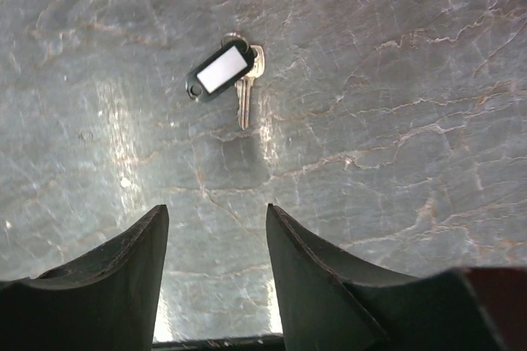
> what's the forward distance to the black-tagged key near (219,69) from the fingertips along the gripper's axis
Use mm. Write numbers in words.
ninety-six millimetres
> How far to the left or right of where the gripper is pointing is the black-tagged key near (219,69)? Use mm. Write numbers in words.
right two millimetres
